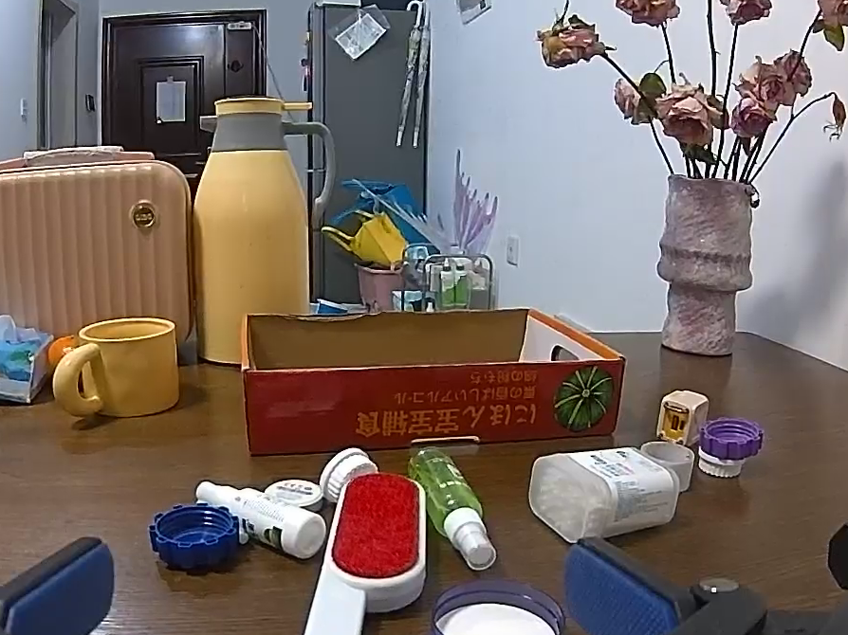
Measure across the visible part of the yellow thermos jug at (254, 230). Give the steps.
Physical size ≈ 13.7 cm
Opposite edges: (193, 225), (308, 236)
Apparent size = √((308 − 193)² + (236 − 225)²) = 116 px
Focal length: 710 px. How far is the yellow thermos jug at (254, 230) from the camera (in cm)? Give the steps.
Distance = focal length × physical size / apparent size = 710 × 13.7 / 116 = 83.9 cm
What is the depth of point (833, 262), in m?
0.840
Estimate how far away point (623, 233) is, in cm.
151.6
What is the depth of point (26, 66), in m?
3.096
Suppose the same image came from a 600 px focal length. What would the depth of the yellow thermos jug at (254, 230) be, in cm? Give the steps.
Distance = focal length × physical size / apparent size = 600 × 13.7 / 116 = 70.9 cm
